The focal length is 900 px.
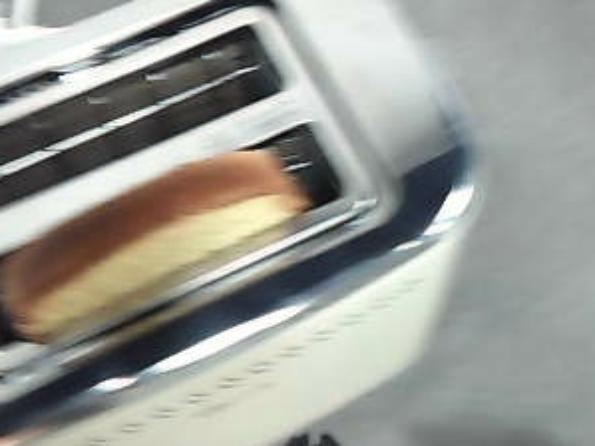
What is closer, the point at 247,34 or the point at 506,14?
the point at 247,34

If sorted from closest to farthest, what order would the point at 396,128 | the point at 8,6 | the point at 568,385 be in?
the point at 396,128
the point at 568,385
the point at 8,6

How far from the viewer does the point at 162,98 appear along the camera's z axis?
38.1cm

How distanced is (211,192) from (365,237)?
0.065m

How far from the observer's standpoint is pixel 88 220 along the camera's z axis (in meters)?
0.284

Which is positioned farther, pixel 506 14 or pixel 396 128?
pixel 506 14

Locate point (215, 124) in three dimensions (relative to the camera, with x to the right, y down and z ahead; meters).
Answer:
(-0.031, -0.037, 0.348)

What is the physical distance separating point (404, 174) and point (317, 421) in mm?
189

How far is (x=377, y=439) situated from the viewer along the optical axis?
472 millimetres

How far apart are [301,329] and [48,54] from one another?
0.485 feet

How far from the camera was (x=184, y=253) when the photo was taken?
301 millimetres

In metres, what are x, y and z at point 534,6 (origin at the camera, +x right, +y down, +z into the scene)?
(0.153, -0.139, 0.595)

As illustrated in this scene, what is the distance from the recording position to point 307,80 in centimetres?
35.4

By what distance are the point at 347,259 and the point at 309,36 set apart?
96mm

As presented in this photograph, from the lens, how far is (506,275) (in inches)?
20.19

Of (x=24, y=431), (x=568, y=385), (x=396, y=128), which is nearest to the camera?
(x=24, y=431)

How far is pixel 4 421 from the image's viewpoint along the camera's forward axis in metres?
0.300

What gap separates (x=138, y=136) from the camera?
38.0cm

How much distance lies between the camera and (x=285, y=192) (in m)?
0.306

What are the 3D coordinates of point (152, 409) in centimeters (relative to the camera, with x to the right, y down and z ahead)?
(-5.2, 6.7, 32.1)

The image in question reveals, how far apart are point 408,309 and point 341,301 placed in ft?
0.212

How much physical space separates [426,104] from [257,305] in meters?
0.103
